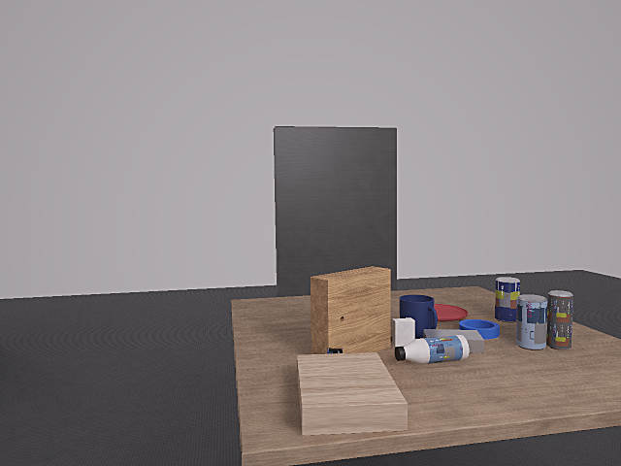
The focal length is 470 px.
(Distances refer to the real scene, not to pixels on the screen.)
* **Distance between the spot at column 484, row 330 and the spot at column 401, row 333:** 9.0 inches
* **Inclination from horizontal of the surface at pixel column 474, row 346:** 90 degrees
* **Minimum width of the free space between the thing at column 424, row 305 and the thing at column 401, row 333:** 1.4 inches
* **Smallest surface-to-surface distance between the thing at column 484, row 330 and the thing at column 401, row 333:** 6.2 inches
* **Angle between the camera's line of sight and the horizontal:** 5 degrees
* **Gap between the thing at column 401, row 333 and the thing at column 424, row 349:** 3.4 inches
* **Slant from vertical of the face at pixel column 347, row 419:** 0 degrees
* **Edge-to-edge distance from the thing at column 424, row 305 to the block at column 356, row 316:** 3.7 inches
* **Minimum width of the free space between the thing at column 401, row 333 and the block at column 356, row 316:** 0.5 inches
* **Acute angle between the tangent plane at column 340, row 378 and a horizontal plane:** 0 degrees
